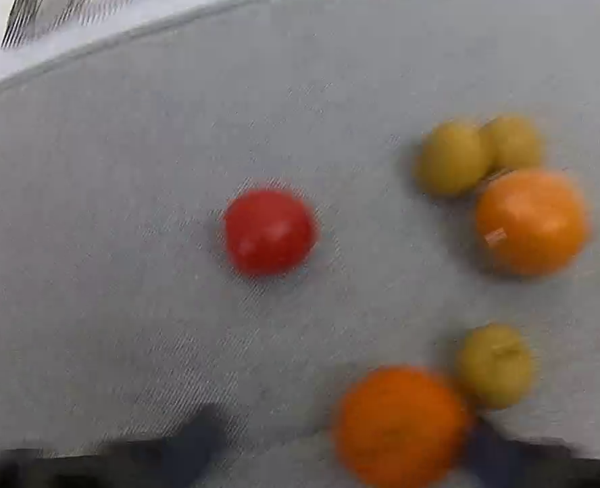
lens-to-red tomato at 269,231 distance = 15.6 cm
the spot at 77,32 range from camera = 23.7 cm
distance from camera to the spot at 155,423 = 14.9 cm
